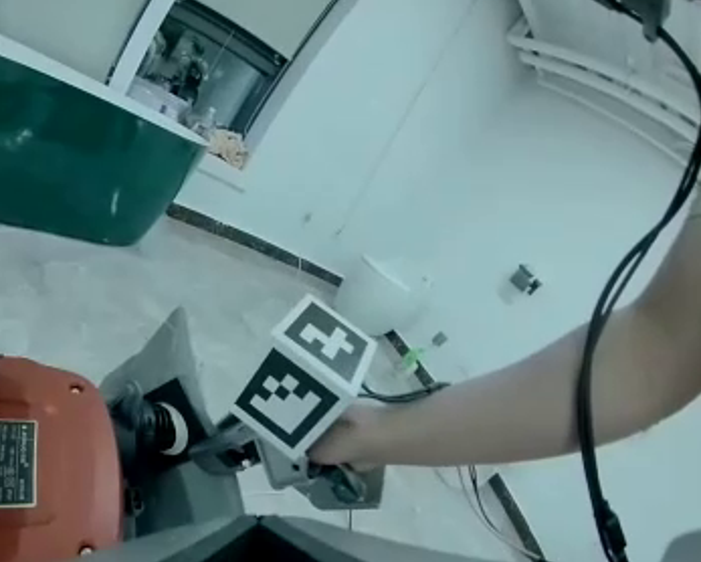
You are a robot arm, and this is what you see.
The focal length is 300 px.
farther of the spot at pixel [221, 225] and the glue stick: not in the image
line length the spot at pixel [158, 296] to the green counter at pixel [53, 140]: 63.8 centimetres
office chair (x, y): no office chair in view
